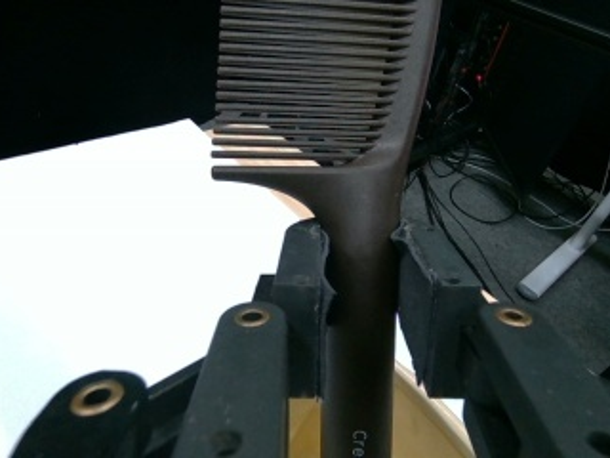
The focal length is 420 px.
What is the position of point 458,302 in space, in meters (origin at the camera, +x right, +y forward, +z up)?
(0.027, 0.073, -0.013)

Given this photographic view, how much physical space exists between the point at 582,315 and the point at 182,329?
132.7 cm

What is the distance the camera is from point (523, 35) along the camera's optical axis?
1.396 metres

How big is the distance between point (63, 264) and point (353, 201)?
282mm

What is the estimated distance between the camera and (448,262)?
80 millimetres

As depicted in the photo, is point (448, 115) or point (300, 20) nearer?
point (300, 20)

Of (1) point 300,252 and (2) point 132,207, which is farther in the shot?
(2) point 132,207

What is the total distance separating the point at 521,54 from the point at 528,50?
39 mm

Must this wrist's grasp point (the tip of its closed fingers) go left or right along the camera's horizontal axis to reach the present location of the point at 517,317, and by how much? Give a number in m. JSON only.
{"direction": "right", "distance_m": 0.021}

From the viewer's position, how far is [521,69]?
1417 millimetres

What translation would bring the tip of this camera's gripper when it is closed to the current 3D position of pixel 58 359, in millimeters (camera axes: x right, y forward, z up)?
(-161, 140, -71)

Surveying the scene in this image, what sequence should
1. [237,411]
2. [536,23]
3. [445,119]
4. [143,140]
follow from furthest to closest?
[445,119] > [536,23] > [143,140] > [237,411]

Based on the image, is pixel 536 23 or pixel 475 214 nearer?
pixel 536 23

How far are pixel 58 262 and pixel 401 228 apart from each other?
289 millimetres

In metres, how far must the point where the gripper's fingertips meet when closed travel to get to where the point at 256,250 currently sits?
0.234

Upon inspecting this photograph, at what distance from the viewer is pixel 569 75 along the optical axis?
1.207m

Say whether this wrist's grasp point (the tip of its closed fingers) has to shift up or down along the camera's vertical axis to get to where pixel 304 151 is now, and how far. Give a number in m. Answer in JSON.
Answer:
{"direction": "up", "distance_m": 0.024}

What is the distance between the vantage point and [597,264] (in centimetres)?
138.8

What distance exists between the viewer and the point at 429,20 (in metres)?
0.091

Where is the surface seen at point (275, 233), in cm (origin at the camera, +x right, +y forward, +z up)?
(-2.5, 35.7, -0.4)

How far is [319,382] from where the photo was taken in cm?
7.9

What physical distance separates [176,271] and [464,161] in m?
1.664

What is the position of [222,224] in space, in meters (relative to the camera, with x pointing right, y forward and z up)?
(-0.070, 0.356, 0.004)

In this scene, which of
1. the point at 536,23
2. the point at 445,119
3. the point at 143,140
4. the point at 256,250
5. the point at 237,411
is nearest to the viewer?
the point at 237,411

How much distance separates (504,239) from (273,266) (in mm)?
1324

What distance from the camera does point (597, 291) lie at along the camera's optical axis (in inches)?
50.96

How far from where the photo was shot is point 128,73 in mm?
668
